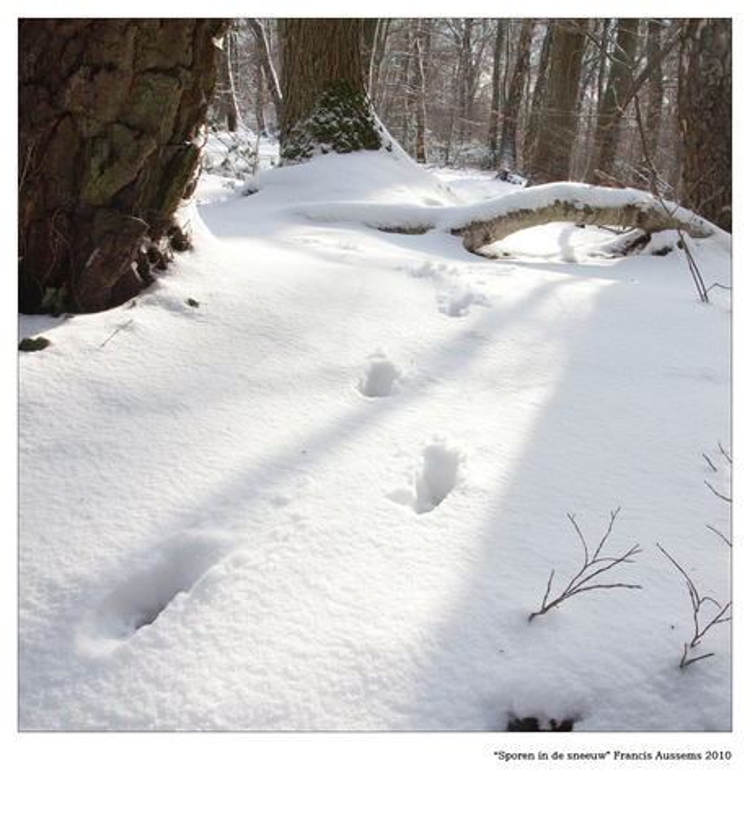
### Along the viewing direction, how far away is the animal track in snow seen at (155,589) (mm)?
1090 millimetres.

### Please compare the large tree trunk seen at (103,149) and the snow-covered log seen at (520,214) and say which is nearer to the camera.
The large tree trunk.

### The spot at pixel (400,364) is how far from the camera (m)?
1.677 metres.

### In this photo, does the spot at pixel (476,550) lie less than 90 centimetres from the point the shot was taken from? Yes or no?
No.

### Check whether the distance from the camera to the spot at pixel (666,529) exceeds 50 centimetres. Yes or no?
Yes.

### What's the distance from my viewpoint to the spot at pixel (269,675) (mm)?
946 millimetres.

